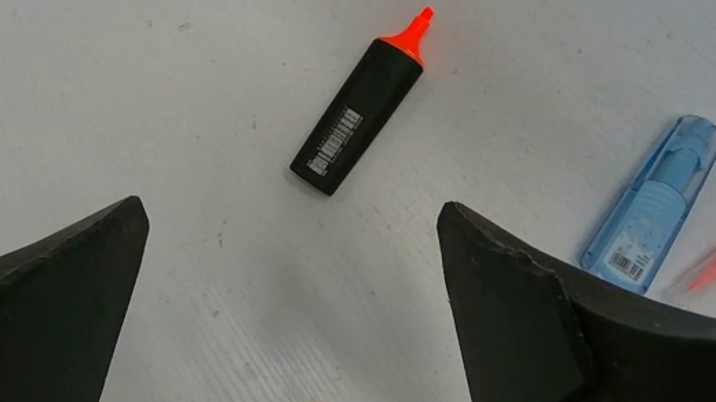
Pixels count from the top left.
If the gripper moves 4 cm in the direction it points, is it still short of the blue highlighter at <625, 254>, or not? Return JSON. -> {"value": false}
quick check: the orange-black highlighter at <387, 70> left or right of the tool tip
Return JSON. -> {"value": "right"}
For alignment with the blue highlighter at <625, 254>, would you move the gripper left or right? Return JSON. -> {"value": "right"}
